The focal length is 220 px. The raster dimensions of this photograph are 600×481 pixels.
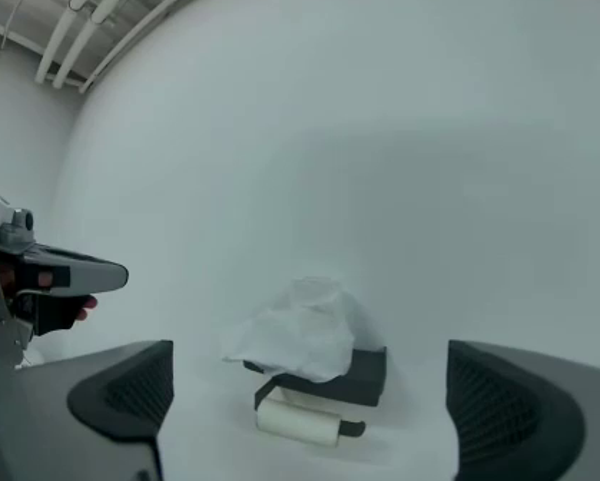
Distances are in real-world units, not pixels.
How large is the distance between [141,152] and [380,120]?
67.2 centimetres

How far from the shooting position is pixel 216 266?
1.246ft

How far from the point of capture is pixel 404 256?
10.55 inches

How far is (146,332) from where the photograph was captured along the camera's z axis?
45.1 cm

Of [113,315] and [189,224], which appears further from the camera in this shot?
[113,315]

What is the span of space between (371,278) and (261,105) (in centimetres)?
38.3

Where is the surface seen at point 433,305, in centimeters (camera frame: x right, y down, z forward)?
(17.2, 8.5, 24.7)

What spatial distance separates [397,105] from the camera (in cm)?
29.1

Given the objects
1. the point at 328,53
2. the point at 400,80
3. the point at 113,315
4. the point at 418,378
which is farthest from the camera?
the point at 113,315

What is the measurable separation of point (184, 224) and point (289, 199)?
9.80 inches

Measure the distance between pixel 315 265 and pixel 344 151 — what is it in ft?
0.593

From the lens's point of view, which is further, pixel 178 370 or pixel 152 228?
pixel 152 228

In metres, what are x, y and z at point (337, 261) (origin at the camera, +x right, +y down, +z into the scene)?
(0.053, 0.029, 0.301)

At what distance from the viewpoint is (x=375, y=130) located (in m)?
0.300

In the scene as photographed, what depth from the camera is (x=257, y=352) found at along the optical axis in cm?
20.1

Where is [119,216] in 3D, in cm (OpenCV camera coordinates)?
(-56.2, -7.3, 56.0)

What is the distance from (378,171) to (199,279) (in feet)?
1.208

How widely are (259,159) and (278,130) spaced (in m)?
0.062

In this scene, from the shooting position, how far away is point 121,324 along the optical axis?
0.507 meters

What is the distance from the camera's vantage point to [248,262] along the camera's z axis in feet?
1.165

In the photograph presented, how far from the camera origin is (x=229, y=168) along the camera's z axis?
39.7 cm

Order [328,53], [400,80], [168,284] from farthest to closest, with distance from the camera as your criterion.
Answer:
[168,284] → [328,53] → [400,80]

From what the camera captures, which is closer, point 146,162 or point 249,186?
point 249,186
